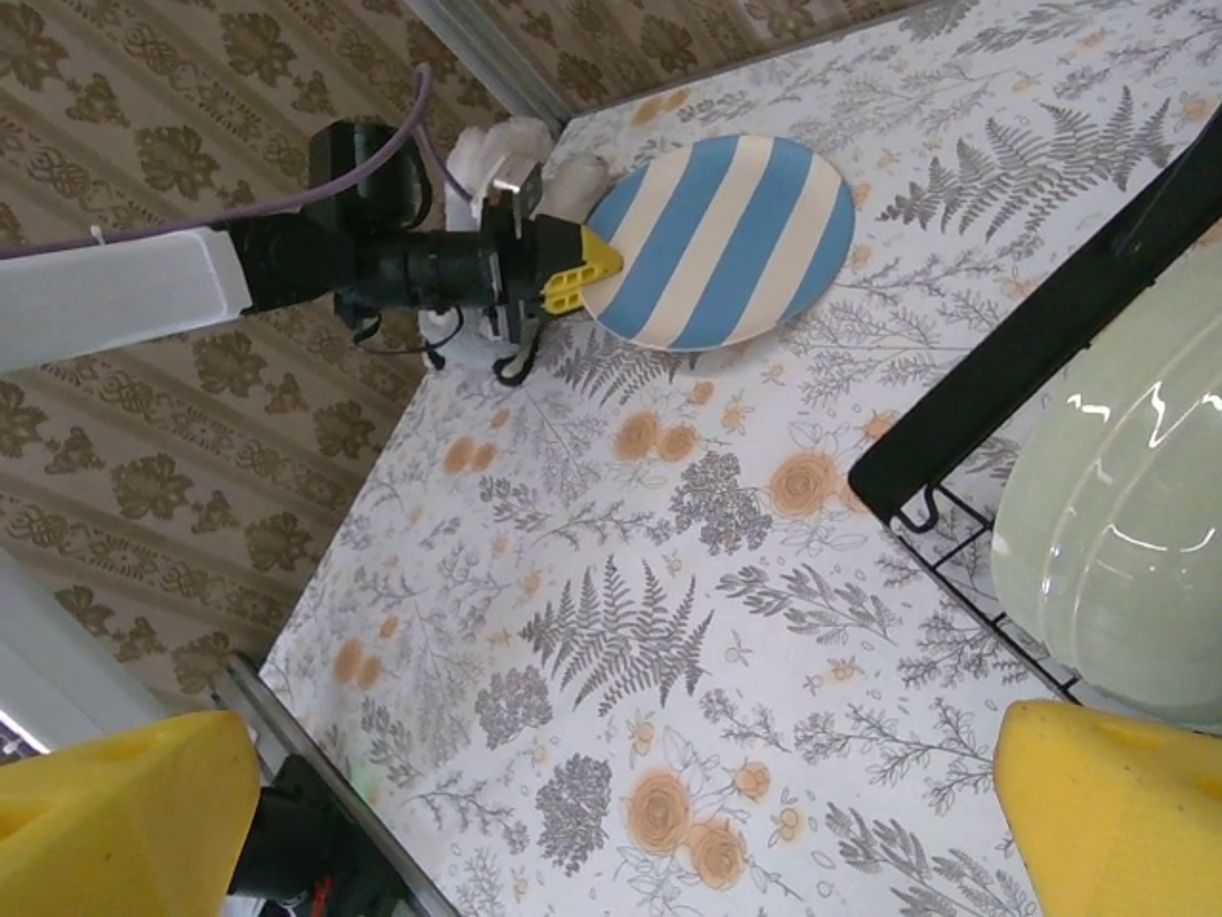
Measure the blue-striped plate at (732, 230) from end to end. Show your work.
Physical size ≈ 17.9 cm
Edges: (610, 243), (848, 243)
Size in pixels = 848 - 610 = 238 px
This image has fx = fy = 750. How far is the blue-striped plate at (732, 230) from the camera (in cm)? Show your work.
Distance = focal length × physical size / size in pixels = 750 × 17.9 / 238 = 56.4 cm
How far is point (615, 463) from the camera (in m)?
0.54
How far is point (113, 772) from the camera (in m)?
0.07
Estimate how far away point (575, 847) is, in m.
0.41
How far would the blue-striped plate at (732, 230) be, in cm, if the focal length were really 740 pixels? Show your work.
Distance = focal length × physical size / size in pixels = 740 × 17.9 / 238 = 55.7 cm
